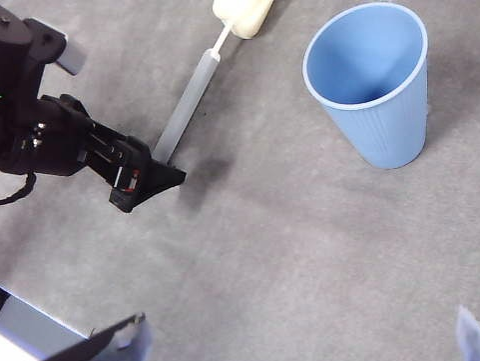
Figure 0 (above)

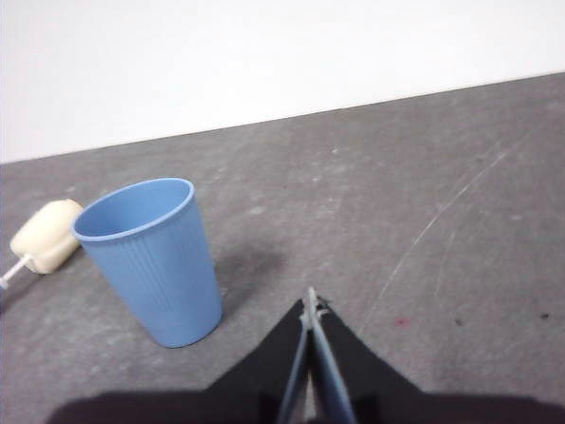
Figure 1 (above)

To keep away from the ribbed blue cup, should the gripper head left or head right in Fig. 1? right
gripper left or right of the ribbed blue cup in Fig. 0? left
